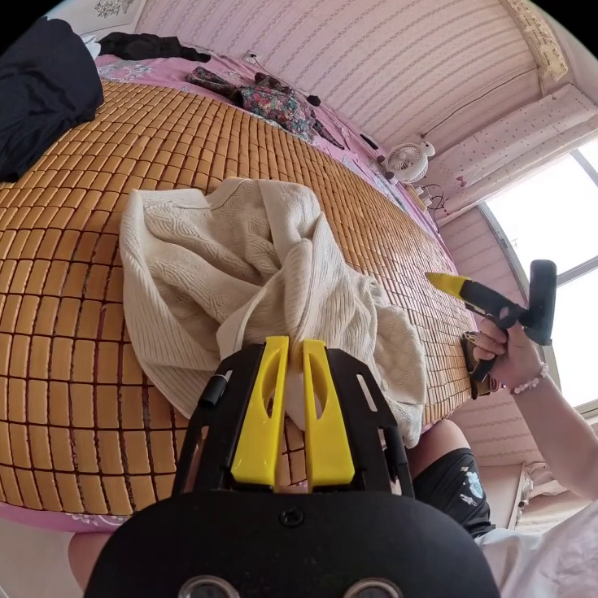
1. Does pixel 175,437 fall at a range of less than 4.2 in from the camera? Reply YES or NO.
NO
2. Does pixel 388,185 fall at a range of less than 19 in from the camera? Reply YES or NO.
NO
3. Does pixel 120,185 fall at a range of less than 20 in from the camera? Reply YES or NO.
YES
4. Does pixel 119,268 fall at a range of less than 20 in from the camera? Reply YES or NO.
YES
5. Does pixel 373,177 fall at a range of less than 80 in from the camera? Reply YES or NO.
YES
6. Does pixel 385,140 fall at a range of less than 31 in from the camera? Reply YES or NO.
NO
